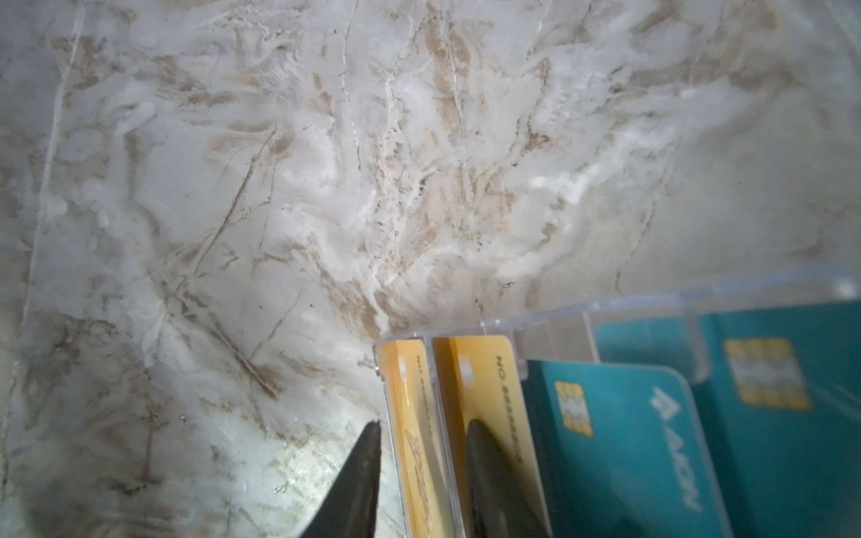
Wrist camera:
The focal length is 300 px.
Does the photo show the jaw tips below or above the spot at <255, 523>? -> The jaw tips appear above the spot at <255, 523> in the photo.
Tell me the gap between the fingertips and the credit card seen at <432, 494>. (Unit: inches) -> 1.0 inches in a straight line.
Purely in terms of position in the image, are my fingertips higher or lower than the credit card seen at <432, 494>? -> In the image, the fingertips appear higher than the credit card seen at <432, 494>.
